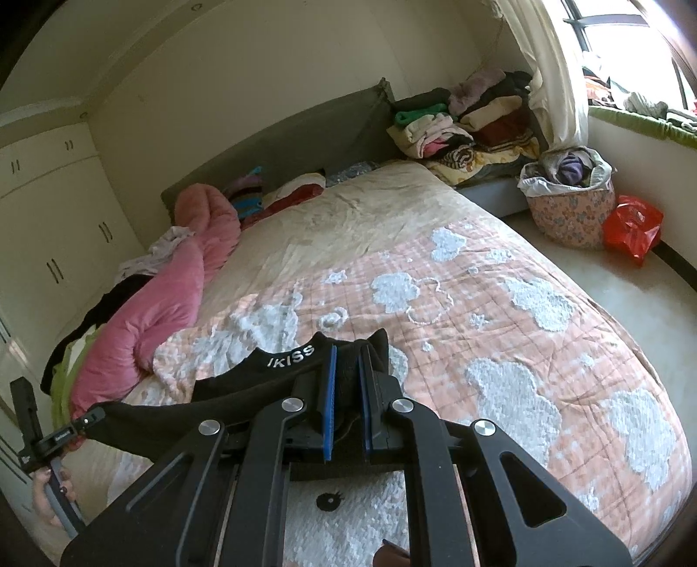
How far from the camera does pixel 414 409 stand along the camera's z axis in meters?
0.072

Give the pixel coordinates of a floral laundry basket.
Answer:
(571, 205)

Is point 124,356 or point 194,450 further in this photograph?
point 124,356

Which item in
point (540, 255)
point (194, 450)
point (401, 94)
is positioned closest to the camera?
point (194, 450)

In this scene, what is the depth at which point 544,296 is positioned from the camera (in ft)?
1.137

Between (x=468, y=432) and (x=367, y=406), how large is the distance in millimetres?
32

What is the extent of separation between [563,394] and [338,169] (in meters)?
1.928

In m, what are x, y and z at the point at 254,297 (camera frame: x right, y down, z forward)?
(-0.267, 0.033, 0.751)

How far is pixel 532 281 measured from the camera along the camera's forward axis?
38.5 cm

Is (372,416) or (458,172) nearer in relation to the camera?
(372,416)

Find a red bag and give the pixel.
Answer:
(631, 227)

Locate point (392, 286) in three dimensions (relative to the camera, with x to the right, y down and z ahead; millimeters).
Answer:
(94, 0, 537)

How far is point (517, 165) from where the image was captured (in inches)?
47.89

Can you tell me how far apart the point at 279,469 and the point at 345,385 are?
2.16 inches

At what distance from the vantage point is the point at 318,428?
0.070 m

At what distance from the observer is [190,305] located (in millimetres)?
774

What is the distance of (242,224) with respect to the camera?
5.599 feet

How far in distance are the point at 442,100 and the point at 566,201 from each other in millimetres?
943

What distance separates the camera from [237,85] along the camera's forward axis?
1.665 meters
